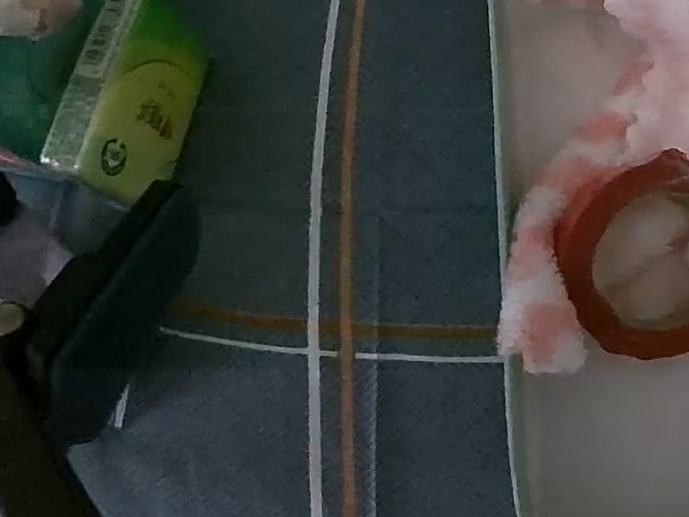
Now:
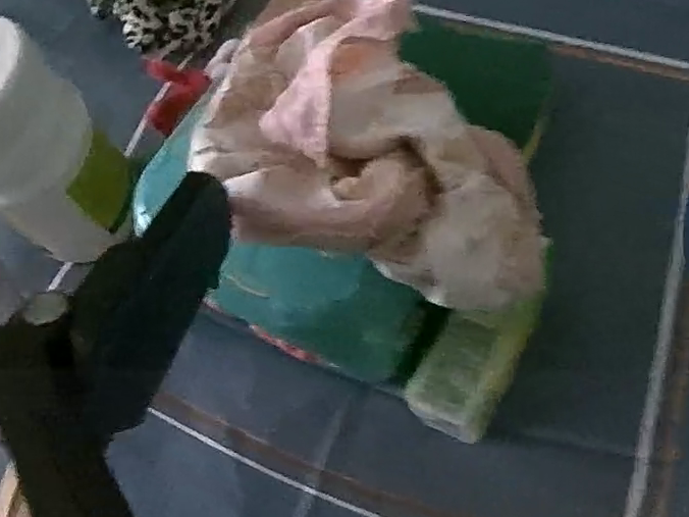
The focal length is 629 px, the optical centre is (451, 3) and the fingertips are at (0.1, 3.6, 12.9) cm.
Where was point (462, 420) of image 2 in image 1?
[76, 167]
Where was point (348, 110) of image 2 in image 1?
out of view
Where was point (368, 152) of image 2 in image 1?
out of view
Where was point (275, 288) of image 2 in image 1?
out of view
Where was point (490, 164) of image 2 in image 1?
out of view
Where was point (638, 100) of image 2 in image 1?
out of view
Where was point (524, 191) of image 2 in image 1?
out of view
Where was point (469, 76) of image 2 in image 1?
out of view
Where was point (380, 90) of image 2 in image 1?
out of view
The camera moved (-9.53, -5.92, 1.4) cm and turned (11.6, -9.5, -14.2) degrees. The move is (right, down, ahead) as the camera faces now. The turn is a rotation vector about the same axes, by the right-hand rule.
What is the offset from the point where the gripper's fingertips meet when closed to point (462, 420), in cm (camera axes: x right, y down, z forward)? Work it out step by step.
Same point in image 1: (76, 167)
Lens distortion: too large to triangulate
Depth by eye ≈ 14.3 cm
Right of the camera ≈ 0.3 cm
Down from the camera ≈ 11.3 cm
Offset = (right, down, depth) - fingertips = (0.3, 11.3, 14.3) - (0.1, 3.6, 12.9) = (0.2, 7.7, 1.4) cm
Between the fingers? no
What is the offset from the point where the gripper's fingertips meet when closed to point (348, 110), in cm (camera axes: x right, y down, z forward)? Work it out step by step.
Same point in image 1: out of view, so can't triangulate
Depth by eye ≈ 13.1 cm
Right of the camera = (x - centre x) · depth / focal length = (348 - 451) · 13.1 / 629 = -2.1 cm
Down from the camera = (y - centre y) · depth / focal length = (110 - 3) · 13.1 / 629 = 2.2 cm
Offset = (right, down, depth) - fingertips = (-2.1, 2.2, 13.1) - (0.1, 3.6, 12.9) = (-2.2, -1.4, 0.2) cm
Between the fingers? maybe
